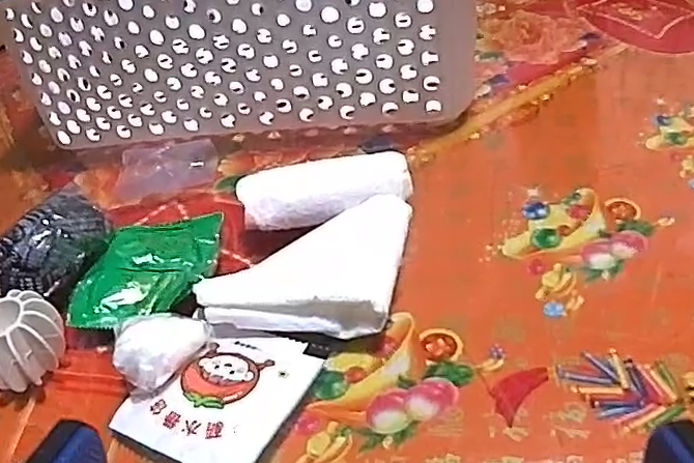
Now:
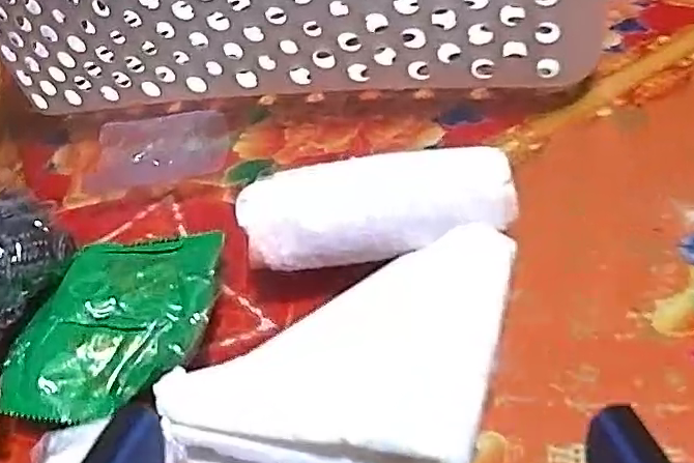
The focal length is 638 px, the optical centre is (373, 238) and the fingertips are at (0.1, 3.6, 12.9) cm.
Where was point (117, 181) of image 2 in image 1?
[136, 191]
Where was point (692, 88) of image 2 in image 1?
[540, 117]
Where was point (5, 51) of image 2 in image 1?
[42, 98]
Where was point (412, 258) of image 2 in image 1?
[345, 213]
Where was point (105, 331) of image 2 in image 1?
[146, 273]
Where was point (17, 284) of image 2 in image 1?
[80, 246]
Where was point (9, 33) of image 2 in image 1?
[50, 85]
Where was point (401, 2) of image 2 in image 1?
[335, 67]
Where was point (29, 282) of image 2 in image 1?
[88, 246]
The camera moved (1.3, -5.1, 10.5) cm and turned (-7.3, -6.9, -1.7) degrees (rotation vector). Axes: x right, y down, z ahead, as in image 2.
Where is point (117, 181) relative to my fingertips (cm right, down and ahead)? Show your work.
Same point in image 1: (136, 191)
Lens distortion: significant, but it mostly cancels in the depth
Without the rotation = (136, 191) rotated by (7.3, 6.9, 1.7) degrees = (219, 105)
Parallax in x = 219 − 117 = 102 px
Pixels from centre = 219 − 373 = -154 px
Depth = (focal length × move right − pixels from centre × move ahead) / parallax = (638 × 1.3 − (-154) × 10.5) / 102 = (829.4 − (-1617)) / 102 = 2446.4 / 102 = 24.0 cm
Right of the camera ≈ -10.2 cm
Down from the camera ≈ -2.3 cm
From the fingertips = (right, down, depth) − fingertips = (-10.2, -2.3, 24.0) − (0.1, 3.6, 12.9) = (-10.3, -5.9, 11.1) cm
Between the fingers? no
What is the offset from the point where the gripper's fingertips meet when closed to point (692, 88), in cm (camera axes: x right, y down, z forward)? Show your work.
Same point in image 1: (540, 117)
Lens distortion: too large to triangulate
Depth ≈ 23.1 cm
Right of the camera ≈ 13.0 cm
Down from the camera ≈ -6.1 cm
From the fingertips = (right, down, depth) − fingertips = (13.0, -6.1, 23.1) − (0.1, 3.6, 12.9) = (12.9, -9.7, 10.2) cm
Between the fingers? no
